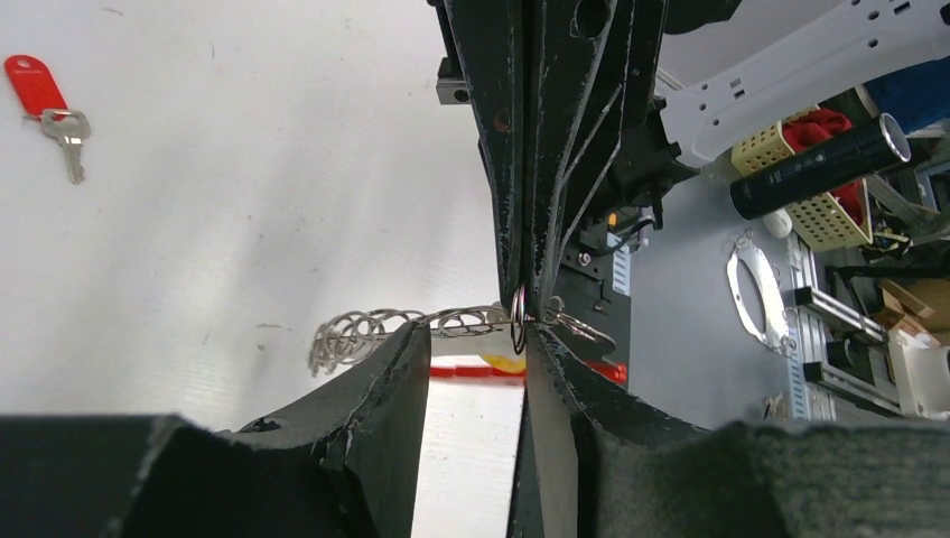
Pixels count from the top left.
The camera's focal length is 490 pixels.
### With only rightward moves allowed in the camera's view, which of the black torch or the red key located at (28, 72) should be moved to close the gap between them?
the red key

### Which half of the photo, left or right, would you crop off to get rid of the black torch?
right

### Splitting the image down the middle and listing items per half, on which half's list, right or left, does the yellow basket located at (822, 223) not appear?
left

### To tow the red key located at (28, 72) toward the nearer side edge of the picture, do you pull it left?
yes

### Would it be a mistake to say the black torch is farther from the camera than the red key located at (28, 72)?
no

